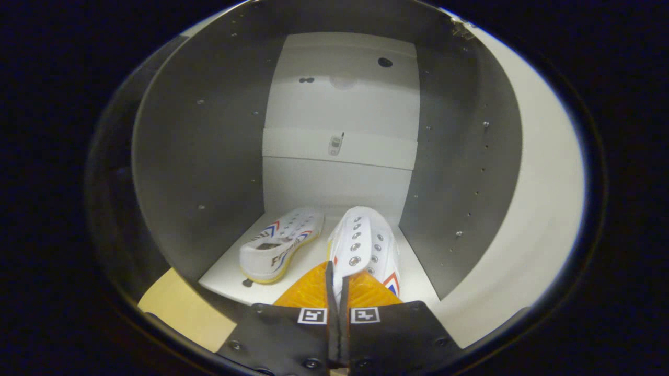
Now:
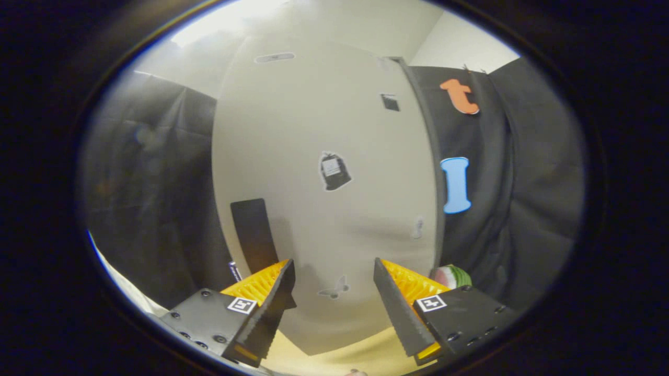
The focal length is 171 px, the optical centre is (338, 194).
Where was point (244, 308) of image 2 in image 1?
moved
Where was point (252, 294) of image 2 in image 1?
moved
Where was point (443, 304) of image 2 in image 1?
on the gripper
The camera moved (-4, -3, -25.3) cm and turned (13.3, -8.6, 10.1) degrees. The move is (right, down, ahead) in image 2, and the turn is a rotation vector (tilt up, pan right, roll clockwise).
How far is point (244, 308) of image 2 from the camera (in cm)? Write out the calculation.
Match in image 1: it moved, so can't triangulate
Depth by eye ≈ 5.8 cm
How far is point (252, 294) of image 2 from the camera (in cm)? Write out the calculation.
Match in image 1: it moved, so can't triangulate
Depth by eye ≈ 7.9 cm
